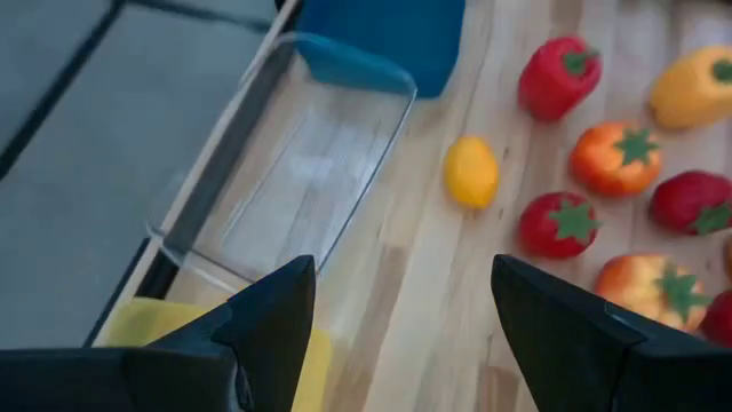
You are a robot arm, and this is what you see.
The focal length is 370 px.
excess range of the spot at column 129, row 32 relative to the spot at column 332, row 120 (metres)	1.2
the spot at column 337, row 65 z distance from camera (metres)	0.4
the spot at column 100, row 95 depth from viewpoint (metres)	1.5
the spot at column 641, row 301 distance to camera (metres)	0.3
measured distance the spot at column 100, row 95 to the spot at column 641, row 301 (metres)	1.9
